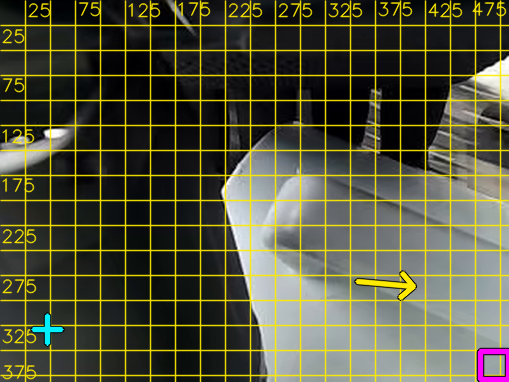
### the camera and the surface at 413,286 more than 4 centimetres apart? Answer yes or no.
Yes

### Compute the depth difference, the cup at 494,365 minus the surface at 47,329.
3 centimetres more distance.

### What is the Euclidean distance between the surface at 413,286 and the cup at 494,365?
Roughly 2 centimetres.

